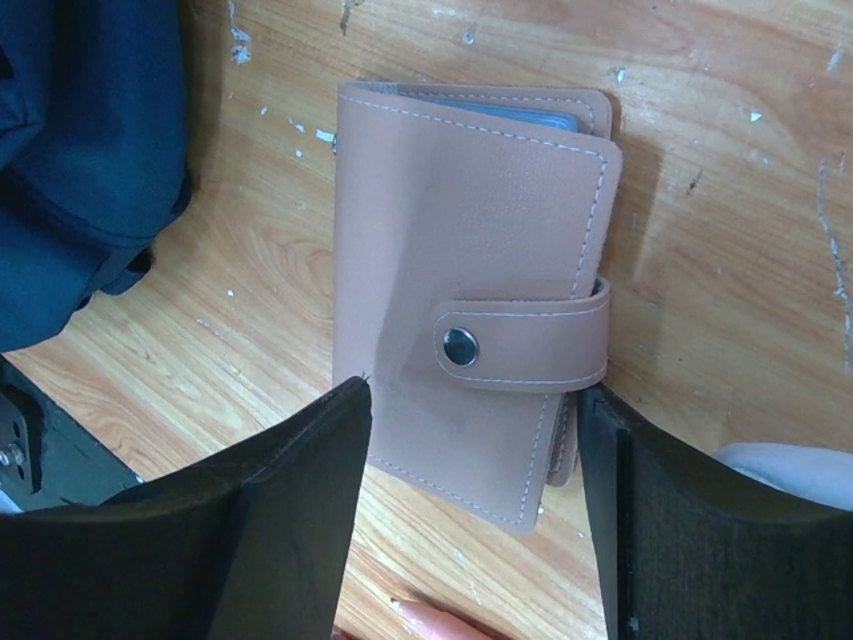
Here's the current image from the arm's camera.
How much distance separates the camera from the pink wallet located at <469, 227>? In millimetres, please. Maybe 129 mm.
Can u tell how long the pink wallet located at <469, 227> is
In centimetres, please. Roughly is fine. It's 11 cm long.
